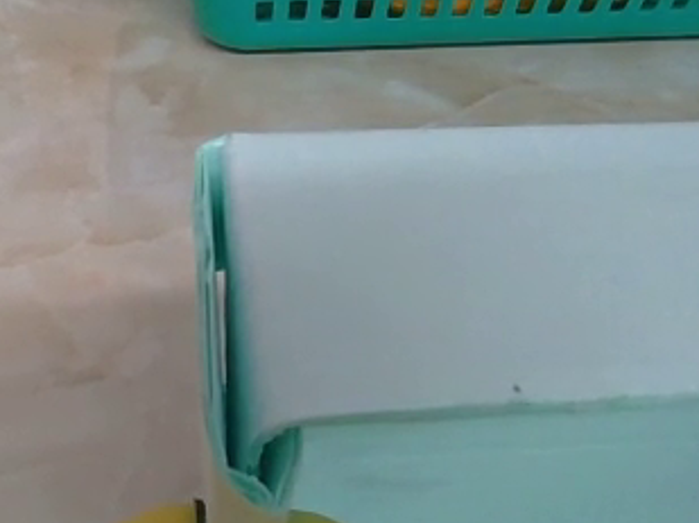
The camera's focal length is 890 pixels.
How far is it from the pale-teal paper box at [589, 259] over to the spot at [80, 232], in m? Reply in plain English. approx 0.168 m
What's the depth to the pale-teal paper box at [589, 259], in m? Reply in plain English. Maybe 0.082 m.
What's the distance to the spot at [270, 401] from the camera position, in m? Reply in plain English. Close to 0.067 m.
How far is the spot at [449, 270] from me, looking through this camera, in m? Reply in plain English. The spot at [449, 270] sits about 0.079 m away.
